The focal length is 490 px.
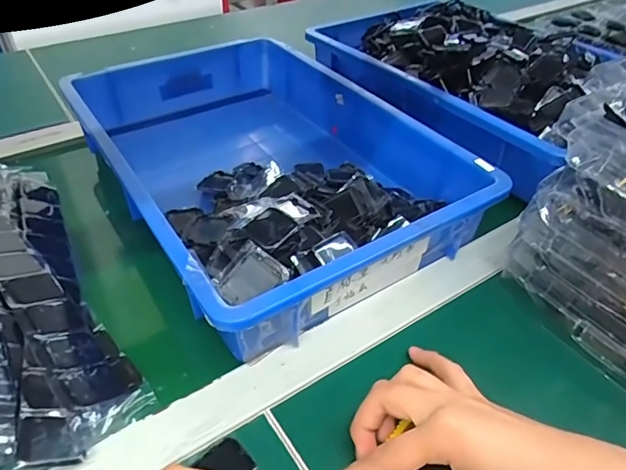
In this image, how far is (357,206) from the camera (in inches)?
17.36

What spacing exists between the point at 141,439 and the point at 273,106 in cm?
51.0

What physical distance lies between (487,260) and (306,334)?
0.619 ft

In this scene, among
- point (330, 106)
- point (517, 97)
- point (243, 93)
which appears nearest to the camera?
point (517, 97)

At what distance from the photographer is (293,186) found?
1.620 ft

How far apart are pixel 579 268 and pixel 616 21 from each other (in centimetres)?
82.1

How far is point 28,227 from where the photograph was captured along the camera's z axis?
453mm

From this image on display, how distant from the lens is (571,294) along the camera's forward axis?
0.38 meters

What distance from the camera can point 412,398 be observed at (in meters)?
0.29

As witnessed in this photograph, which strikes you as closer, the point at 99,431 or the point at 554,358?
the point at 99,431

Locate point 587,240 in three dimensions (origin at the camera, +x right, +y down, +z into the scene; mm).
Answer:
(196, 4, 348)

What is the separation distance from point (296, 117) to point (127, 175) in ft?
0.99

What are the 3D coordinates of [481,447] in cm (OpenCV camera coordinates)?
(9.0, 11.3, 25.9)

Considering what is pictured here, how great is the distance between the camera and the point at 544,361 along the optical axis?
0.41m

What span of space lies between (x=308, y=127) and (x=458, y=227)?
11.57 inches

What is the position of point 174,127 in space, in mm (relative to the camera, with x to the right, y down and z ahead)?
(-191, -148, 674)

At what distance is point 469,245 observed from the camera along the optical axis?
45.8cm

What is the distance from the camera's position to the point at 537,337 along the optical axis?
41.2 centimetres

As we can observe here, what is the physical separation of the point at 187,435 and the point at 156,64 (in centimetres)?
48.1

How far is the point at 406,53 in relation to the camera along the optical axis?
648 millimetres

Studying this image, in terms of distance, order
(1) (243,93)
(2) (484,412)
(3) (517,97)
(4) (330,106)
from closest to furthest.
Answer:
(2) (484,412)
(3) (517,97)
(4) (330,106)
(1) (243,93)

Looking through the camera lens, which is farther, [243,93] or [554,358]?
[243,93]

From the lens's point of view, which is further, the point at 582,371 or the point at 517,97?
the point at 517,97
